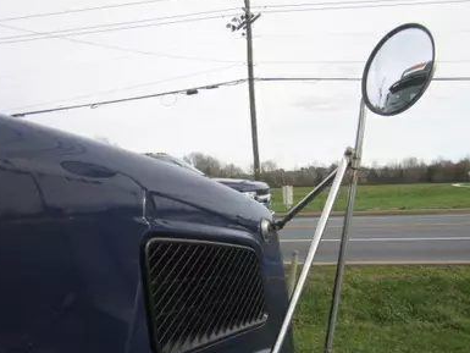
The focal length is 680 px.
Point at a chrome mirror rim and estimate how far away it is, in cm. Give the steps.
Pixel: (374, 55)
Opposite edges: (372, 111), (423, 25)
Size in the image = sqrt((423 - 372)^2 + (111 - 25)^2) = 100 px
Actual size: about 22.6 cm
Distance = focal length * actual size / size in the image = 680 * 22.6 / 100 = 153.7 cm
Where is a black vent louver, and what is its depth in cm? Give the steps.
Pixel: (200, 293)
Opposite edges: (148, 305), (261, 279)
Size in the image = sqrt((261 - 148)^2 + (305 - 279)^2) = 116 px
Actual size: about 24.5 cm
Distance = focal length * actual size / size in the image = 680 * 24.5 / 116 = 143.6 cm
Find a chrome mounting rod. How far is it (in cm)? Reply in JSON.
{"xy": [337, 285], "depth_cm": 145.5}
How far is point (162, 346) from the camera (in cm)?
132.1
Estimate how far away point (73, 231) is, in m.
1.161
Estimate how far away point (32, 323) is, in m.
1.096
